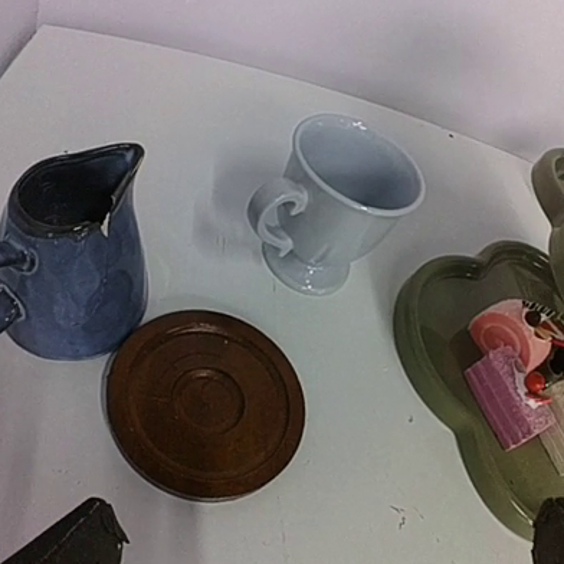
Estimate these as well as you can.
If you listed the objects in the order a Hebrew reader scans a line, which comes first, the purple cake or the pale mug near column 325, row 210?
the purple cake
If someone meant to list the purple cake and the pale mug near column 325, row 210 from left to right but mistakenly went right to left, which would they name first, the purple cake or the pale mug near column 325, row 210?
the purple cake
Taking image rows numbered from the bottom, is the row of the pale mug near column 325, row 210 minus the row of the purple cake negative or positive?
positive
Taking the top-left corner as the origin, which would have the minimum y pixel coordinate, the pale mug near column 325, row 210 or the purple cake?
the pale mug
